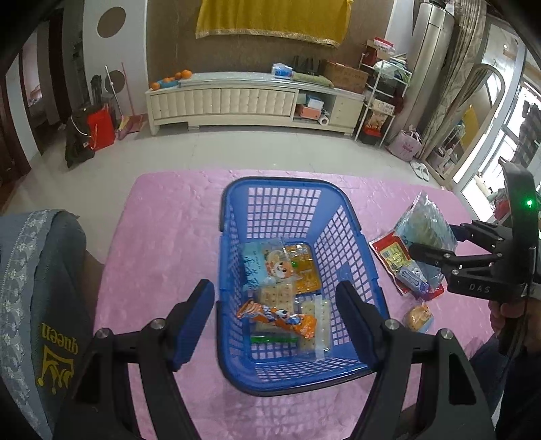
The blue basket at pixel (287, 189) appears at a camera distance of 299 millimetres.
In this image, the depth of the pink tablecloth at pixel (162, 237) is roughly 351 millimetres.
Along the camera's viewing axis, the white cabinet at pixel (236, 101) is 1272 millimetres out.
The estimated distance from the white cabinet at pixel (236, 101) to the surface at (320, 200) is 1324 millimetres.
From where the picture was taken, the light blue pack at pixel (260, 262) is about 303 millimetres away.
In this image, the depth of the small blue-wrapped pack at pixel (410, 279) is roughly 333 millimetres.
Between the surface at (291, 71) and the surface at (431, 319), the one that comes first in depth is the surface at (431, 319).
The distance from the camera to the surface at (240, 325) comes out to 269 millimetres.
